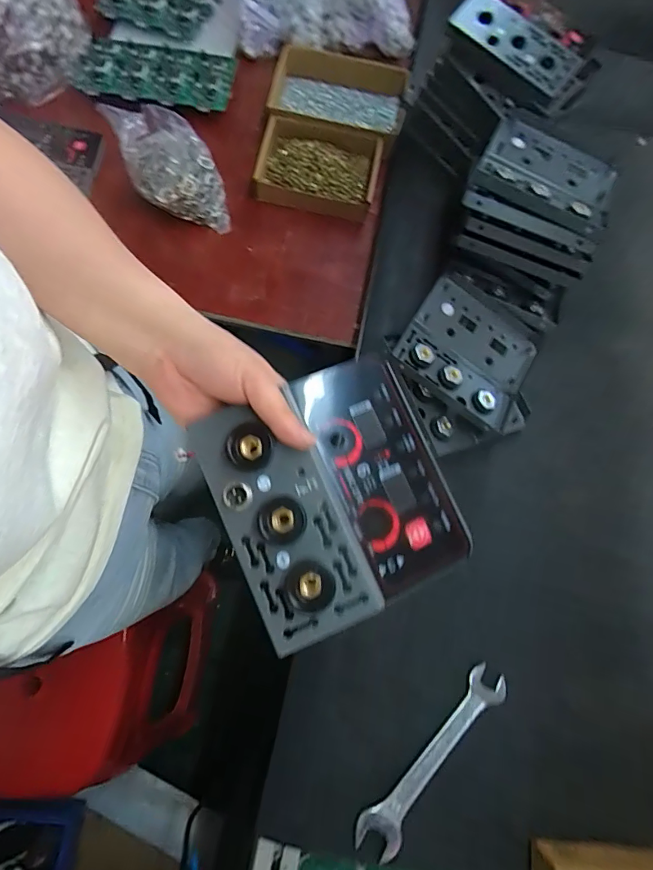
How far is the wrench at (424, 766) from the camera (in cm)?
42.5
